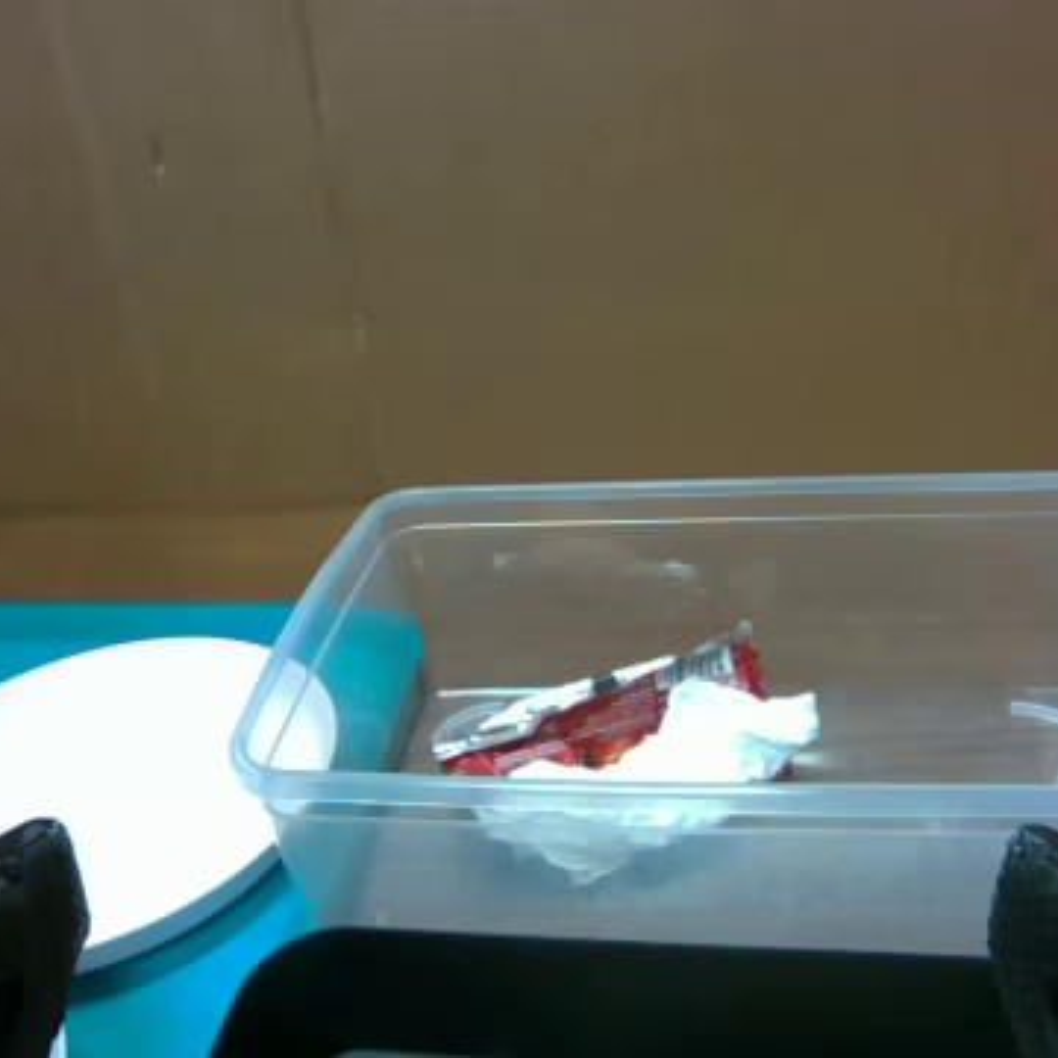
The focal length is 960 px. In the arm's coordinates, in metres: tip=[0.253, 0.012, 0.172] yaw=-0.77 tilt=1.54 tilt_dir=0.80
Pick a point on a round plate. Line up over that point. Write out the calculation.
Round plate: at (86, 747)
Where the gripper would land: below the picture
Offset right in the picture ≈ -0.208 m
Offset up in the picture ≈ 0.254 m
Picture right, in the arm's axes = (cos(yaw), sin(yaw)) = (cos(-0.77), sin(-0.77)) = (0.718, -0.696)
Picture up, in the arm's axes = (-sin(yaw), cos(yaw)) = (0.696, 0.718)
Move = offset right × picture right + offset up × picture up = -0.208 × (0.718, -0.696) + 0.254 × (0.696, 0.718) = (0.027, 0.327) m
New position = tip + move = (0.253, 0.012) + (0.027, 0.327) = (0.280, 0.339) m
Length of the move = √(0.027² + 0.327²) = 0.328 m
Lined up before moving (within 0.02 m)? 0.328 ≥ 0.02, so no
